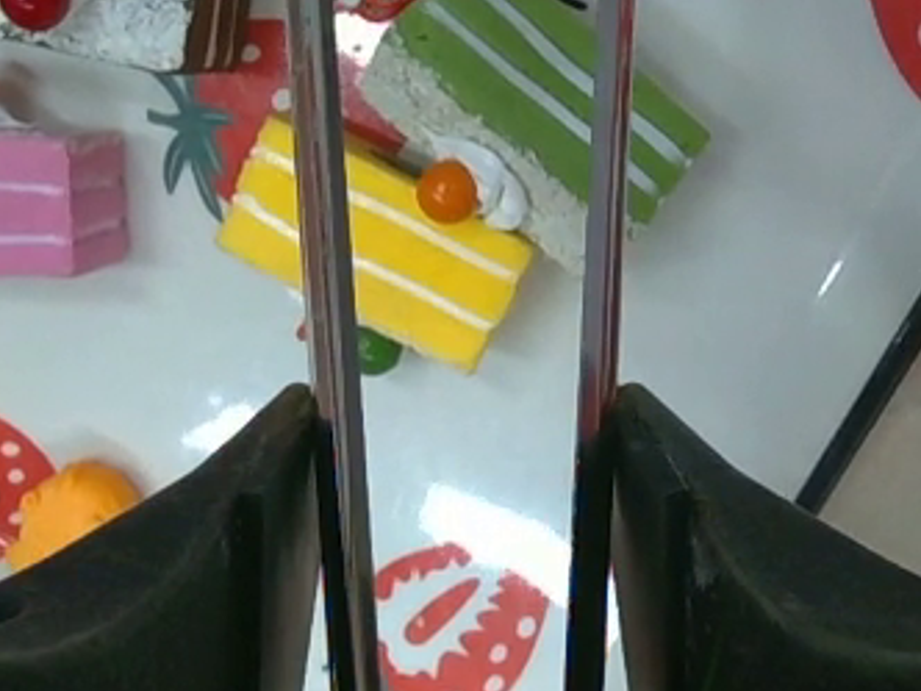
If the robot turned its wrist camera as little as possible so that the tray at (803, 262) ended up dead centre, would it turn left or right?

right

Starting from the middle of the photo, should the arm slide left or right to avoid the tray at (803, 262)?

left

